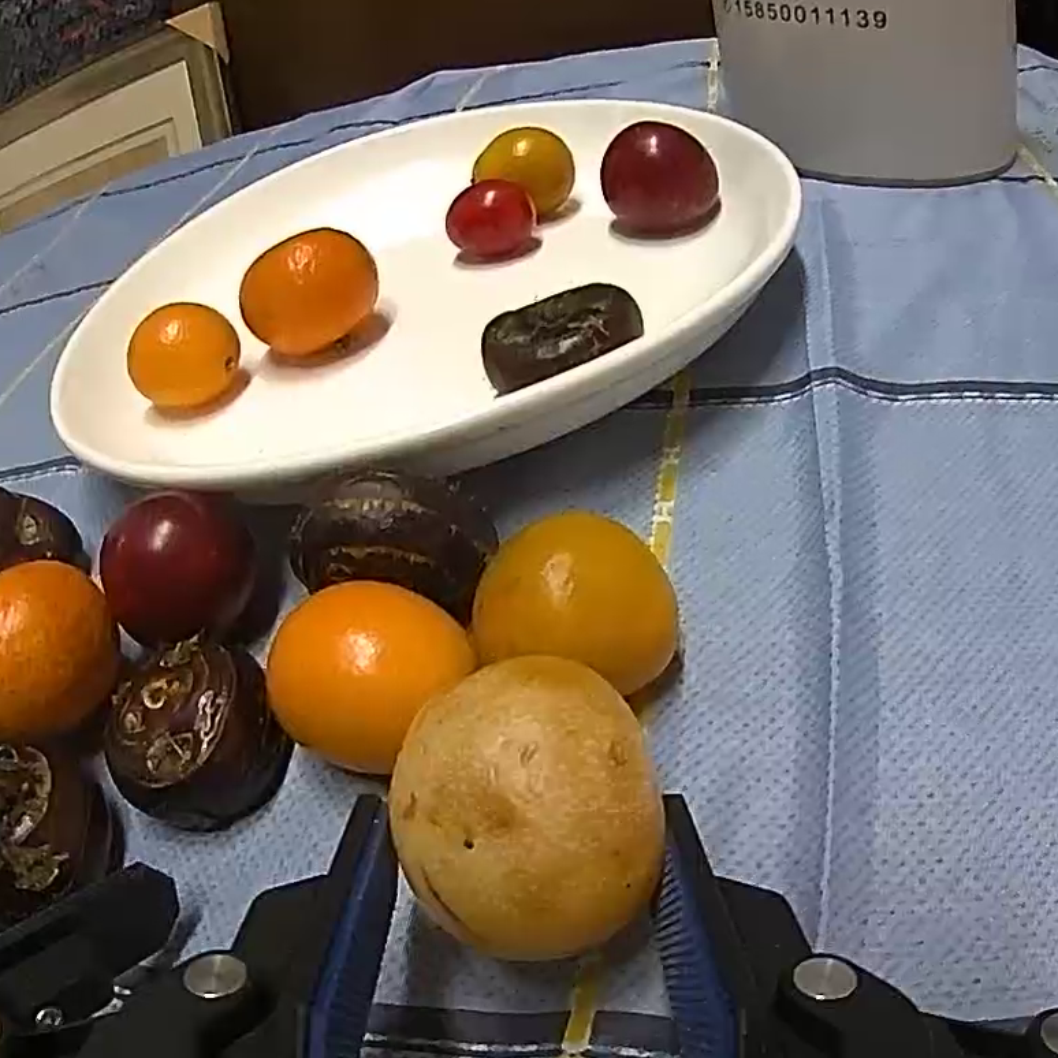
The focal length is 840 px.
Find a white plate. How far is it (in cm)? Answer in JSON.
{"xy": [416, 399], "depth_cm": 23.5}
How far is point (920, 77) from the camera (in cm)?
25.4
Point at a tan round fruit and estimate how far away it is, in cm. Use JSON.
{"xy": [521, 788], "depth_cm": 10.2}
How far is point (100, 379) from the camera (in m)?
0.26
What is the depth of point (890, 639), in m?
0.16
